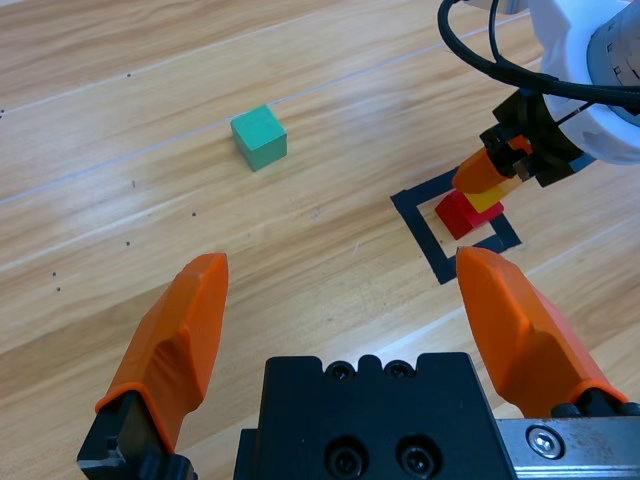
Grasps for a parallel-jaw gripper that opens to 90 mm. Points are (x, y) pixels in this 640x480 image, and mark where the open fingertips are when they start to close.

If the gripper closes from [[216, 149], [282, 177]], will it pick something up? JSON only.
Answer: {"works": false, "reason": "slips"}

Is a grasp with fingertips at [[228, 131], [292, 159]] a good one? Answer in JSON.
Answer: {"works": true}

